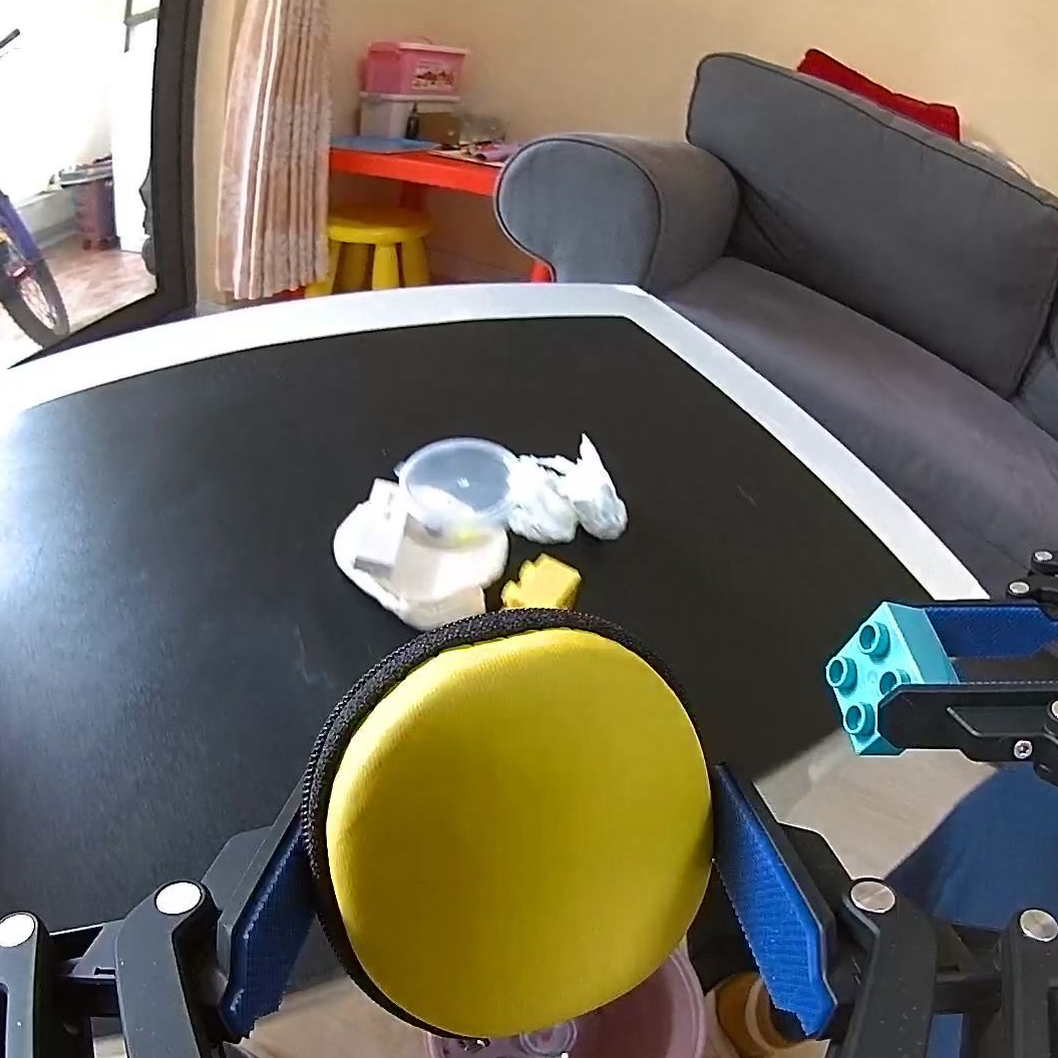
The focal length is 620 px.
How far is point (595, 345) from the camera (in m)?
0.511
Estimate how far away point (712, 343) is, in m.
0.574
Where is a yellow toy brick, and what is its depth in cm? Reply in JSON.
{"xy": [545, 585], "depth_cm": 26.4}
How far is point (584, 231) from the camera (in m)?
0.646
